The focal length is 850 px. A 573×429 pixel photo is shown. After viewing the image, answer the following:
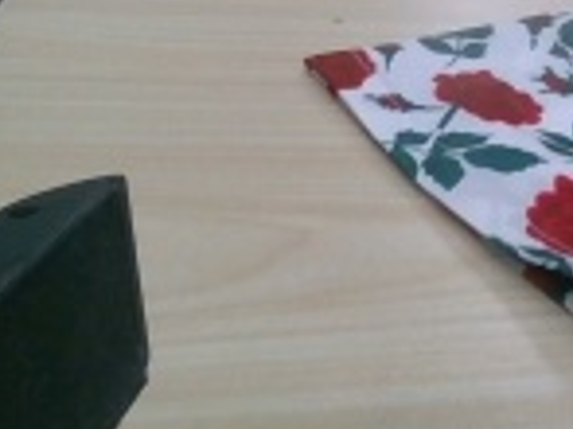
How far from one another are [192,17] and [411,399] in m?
0.194

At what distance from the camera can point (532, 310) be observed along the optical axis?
0.199 m

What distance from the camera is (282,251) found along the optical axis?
0.220 m

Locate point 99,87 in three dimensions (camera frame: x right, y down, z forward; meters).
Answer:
(-0.058, -0.041, 0.285)

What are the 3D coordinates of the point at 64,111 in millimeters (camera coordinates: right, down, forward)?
(-65, -32, 274)

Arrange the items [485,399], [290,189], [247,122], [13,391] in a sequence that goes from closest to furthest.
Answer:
[13,391], [485,399], [290,189], [247,122]

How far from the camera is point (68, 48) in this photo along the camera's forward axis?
1.009 ft

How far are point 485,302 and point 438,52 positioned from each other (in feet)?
0.418

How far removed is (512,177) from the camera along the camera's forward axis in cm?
23.1

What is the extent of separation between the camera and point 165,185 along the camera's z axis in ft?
0.797

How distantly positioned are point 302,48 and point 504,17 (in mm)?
87

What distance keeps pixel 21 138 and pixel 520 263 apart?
14.8 centimetres

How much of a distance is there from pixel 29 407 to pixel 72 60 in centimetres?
23.9

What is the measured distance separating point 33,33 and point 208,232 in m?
0.131

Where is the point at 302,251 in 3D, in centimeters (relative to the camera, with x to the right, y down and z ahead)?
(0.5, 0.9, 21.9)

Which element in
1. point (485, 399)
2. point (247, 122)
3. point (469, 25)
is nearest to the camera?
point (485, 399)

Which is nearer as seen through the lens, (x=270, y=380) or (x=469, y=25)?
(x=270, y=380)

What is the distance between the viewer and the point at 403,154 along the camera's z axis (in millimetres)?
248

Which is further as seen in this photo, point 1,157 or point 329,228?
point 1,157

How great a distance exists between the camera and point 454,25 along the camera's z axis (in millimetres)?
322

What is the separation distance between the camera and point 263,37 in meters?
0.313

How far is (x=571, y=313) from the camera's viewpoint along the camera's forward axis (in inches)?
7.77
